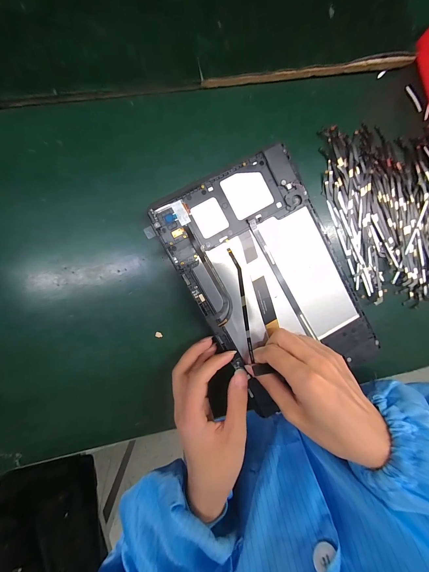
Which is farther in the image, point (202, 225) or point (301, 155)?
point (301, 155)

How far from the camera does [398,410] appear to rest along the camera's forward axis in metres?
0.20

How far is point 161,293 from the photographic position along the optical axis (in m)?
0.25

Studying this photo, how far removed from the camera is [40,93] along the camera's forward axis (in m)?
0.22

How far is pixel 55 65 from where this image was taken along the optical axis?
0.717 feet

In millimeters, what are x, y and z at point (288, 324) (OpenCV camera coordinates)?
(78, 40, 245)

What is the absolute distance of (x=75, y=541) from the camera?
0.41 metres

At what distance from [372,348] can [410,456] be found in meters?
0.10

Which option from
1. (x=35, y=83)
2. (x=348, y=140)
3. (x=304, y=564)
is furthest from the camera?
(x=348, y=140)

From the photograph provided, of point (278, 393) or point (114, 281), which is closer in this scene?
point (278, 393)

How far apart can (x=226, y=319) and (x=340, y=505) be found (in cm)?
19.3

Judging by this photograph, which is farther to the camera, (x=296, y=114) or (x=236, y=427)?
(x=296, y=114)

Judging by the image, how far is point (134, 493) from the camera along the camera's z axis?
26.1 cm

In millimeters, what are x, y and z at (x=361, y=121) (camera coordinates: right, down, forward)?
(167, -187, 265)

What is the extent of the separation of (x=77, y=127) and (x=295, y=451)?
399 millimetres

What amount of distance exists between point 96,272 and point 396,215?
13.52 inches

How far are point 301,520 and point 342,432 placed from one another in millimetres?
99

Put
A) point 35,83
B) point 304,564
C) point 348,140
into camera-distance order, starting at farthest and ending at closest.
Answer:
point 348,140 → point 35,83 → point 304,564

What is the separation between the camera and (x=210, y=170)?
249mm

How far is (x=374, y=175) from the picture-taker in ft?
0.87

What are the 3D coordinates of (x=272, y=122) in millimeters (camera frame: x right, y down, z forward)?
(63, -176, 252)

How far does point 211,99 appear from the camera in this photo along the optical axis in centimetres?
24.2

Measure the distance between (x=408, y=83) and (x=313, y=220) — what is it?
0.692ft
